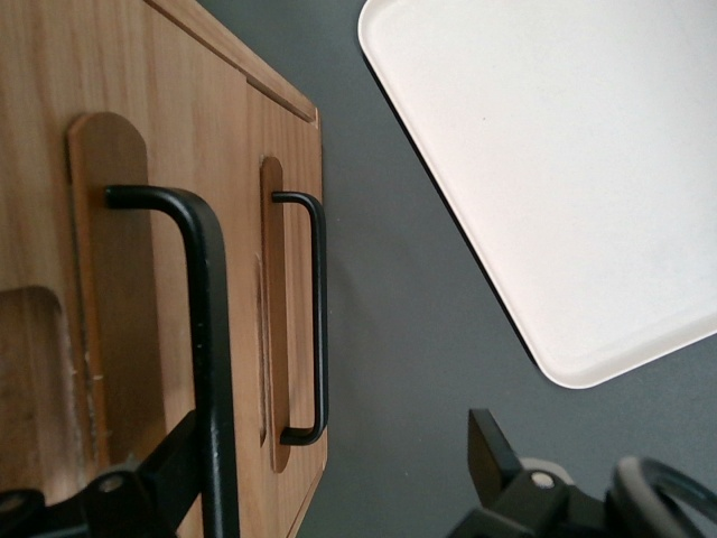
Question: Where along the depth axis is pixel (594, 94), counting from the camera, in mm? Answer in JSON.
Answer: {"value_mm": 345}

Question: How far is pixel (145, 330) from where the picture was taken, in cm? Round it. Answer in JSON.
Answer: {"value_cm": 14}

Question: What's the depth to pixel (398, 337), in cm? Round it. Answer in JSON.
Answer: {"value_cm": 40}

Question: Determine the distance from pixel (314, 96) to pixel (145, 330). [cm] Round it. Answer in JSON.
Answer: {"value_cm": 30}

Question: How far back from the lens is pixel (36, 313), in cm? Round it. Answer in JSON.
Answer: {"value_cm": 11}

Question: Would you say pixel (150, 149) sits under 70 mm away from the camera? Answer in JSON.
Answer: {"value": false}

